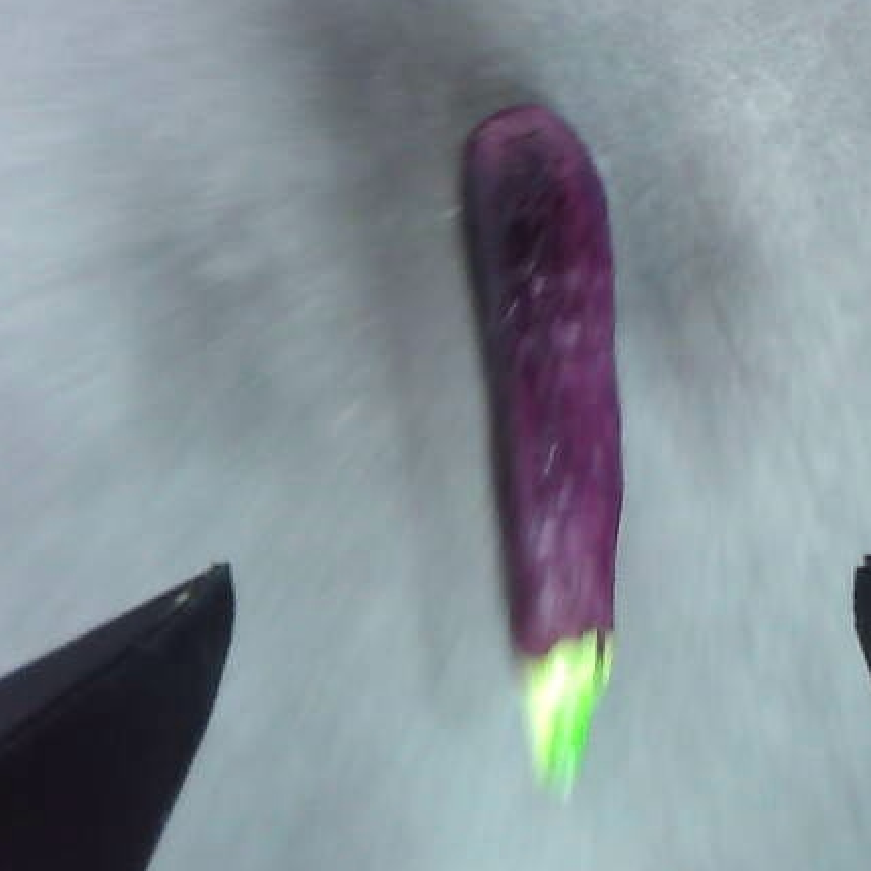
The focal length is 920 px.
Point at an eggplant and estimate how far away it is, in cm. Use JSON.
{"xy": [553, 425], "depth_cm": 25.2}
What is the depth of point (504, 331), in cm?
25.6
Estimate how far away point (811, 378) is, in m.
0.290
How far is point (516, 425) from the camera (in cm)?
25.3
